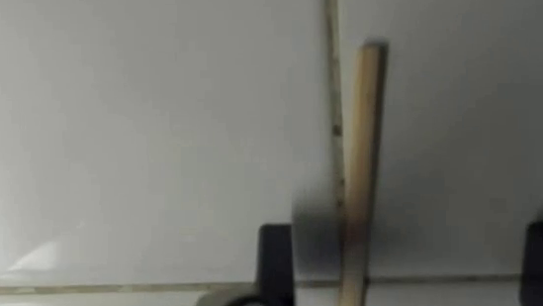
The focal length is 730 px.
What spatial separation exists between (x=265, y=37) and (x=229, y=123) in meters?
0.021

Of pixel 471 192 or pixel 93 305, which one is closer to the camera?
pixel 471 192

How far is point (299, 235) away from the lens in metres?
0.170

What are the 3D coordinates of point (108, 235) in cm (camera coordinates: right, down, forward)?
(-3.9, 2.0, 17.5)

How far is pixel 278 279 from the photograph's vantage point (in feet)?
0.451

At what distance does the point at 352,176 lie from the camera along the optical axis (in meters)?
0.164

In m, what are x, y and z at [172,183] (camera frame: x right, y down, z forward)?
(-0.023, 0.007, 0.168)

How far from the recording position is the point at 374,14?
150 millimetres

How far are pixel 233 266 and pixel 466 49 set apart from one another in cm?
7.4

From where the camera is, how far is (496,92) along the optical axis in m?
0.154

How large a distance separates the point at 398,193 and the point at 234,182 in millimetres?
37

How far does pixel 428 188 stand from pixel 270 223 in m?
0.037

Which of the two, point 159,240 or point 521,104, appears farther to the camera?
point 159,240

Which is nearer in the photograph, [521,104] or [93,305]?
[521,104]

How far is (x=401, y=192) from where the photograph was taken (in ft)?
0.538

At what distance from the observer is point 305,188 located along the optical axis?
166 millimetres

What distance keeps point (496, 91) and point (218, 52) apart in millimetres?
60

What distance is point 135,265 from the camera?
0.583ft

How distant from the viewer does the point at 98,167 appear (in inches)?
6.64

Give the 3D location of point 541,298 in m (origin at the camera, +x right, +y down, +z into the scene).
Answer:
(0.059, 0.032, 0.156)
